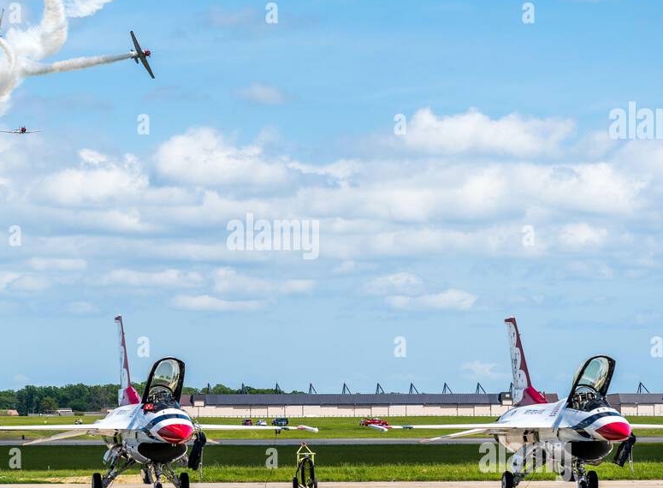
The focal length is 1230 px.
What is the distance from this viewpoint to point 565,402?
44.9m

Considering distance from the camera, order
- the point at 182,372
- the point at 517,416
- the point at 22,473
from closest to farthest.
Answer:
the point at 182,372 → the point at 517,416 → the point at 22,473

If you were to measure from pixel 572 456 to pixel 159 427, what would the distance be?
622 inches

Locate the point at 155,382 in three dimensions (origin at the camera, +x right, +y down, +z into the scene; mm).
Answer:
(-5835, 4578, 40316)

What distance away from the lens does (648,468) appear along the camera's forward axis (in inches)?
2592

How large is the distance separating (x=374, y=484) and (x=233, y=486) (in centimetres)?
720

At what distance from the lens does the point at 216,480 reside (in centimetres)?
5539

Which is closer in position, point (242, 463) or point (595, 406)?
point (595, 406)

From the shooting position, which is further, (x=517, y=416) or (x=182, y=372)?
(x=517, y=416)

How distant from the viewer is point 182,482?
140 feet

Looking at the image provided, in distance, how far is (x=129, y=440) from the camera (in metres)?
40.2

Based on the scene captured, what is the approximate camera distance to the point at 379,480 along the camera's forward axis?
5730 cm

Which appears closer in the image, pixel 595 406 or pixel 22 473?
pixel 595 406

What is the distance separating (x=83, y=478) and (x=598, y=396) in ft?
87.2

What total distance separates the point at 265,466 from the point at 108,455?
3293 centimetres

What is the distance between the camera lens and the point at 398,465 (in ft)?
243

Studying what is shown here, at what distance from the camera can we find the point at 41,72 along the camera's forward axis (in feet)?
196

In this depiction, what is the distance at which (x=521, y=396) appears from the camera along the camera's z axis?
52.9m

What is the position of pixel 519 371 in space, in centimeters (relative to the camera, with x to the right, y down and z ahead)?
(819, 554, 5376)

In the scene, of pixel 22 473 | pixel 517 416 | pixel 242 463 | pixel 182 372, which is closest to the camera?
pixel 182 372

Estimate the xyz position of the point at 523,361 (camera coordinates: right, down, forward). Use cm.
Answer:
(839, 514, 5388)

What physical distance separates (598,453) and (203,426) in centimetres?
1422

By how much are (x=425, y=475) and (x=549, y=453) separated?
1554 centimetres
